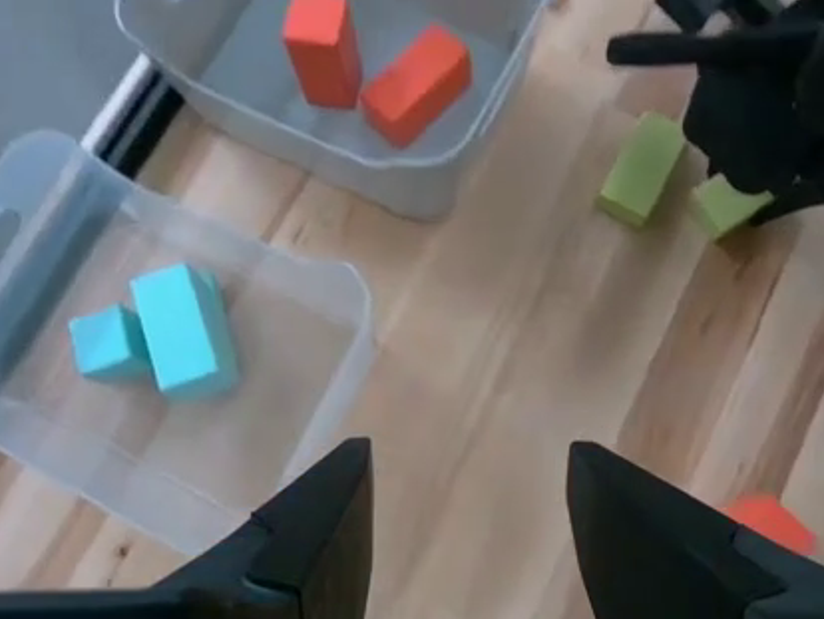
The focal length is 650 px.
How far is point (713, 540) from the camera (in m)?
0.071
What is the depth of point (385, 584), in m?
0.325
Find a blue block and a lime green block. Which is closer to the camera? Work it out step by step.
Blue block: at (180, 307), depth ≈ 31.0 cm
Lime green block: at (639, 174), depth ≈ 35.3 cm
Comparison: 31.0 < 35.3
Closer: blue block
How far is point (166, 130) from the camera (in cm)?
38.7
